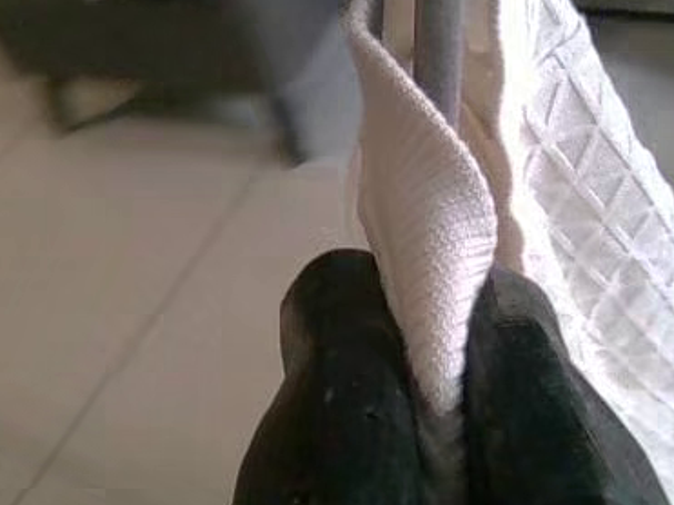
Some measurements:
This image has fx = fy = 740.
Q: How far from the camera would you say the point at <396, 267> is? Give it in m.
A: about 0.071 m
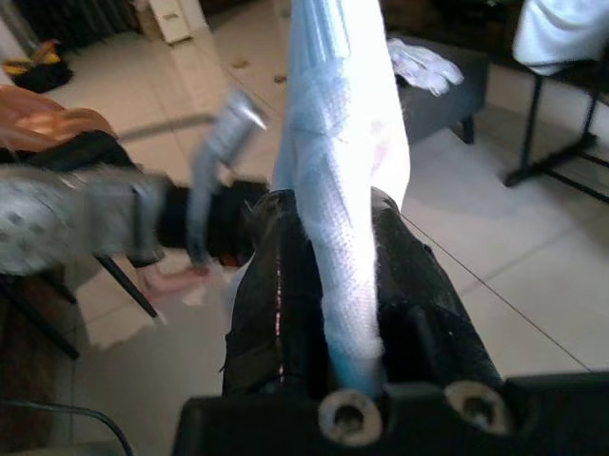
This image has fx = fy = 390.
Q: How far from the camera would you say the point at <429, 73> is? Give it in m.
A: about 1.066 m
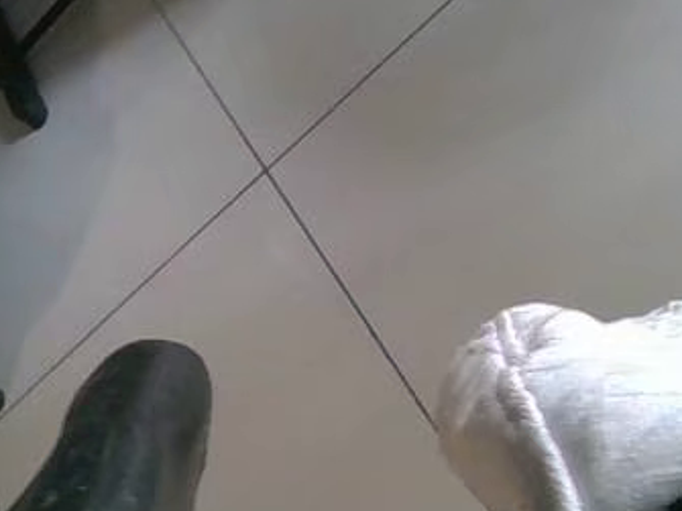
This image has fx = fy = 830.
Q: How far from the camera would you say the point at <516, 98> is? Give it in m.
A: about 0.817 m
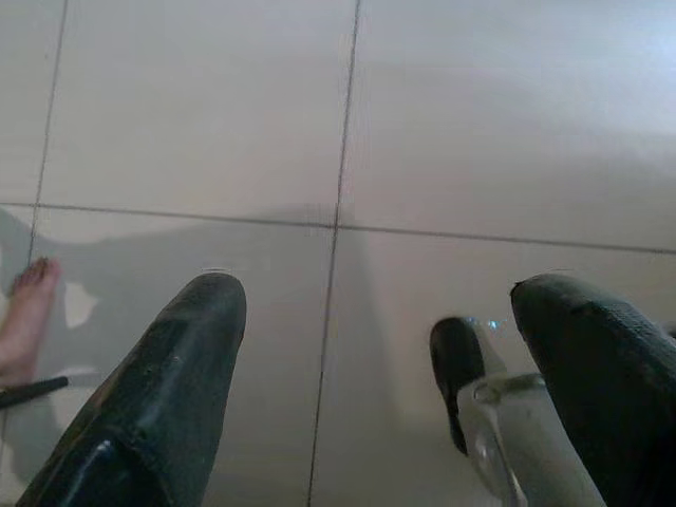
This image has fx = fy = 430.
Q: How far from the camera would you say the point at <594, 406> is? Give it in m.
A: about 0.074 m
